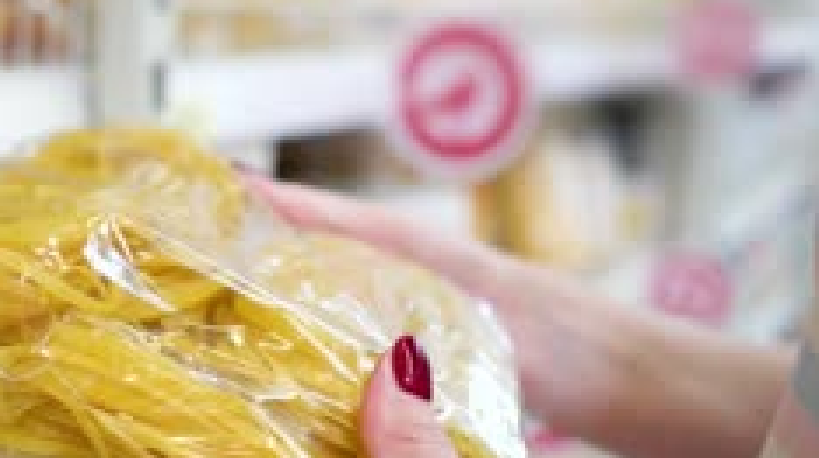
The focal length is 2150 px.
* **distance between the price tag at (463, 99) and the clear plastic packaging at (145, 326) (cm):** 50.7
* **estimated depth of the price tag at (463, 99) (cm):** 122.0
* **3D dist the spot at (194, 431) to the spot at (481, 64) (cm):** 55.2
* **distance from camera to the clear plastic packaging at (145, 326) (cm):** 75.9
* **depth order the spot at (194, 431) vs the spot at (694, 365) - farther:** spot at (694, 365)
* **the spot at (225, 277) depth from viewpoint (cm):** 77.0
